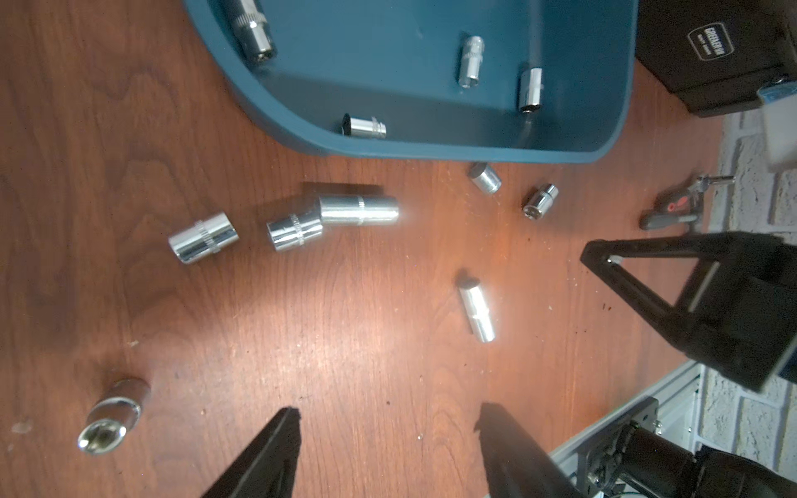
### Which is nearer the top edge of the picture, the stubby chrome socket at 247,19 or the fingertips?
the stubby chrome socket at 247,19

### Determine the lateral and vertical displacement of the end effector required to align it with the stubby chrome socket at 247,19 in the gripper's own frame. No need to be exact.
0.06m to the left and 0.12m up

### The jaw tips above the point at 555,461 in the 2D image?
yes

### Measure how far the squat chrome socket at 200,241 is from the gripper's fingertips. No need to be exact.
0.11m

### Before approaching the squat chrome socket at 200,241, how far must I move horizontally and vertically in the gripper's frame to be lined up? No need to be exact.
0.09m to the left and 0.04m up

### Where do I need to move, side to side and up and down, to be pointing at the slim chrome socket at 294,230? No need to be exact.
0.05m to the left and 0.03m up

